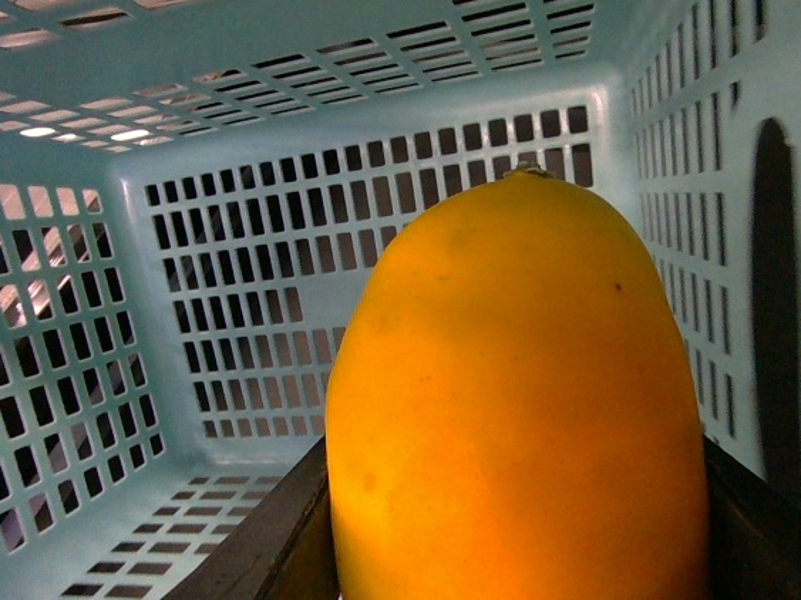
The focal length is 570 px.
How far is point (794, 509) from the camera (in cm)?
7.4
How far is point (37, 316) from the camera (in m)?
0.300
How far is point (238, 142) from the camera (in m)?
0.320
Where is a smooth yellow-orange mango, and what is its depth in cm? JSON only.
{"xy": [520, 421], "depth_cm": 6.9}
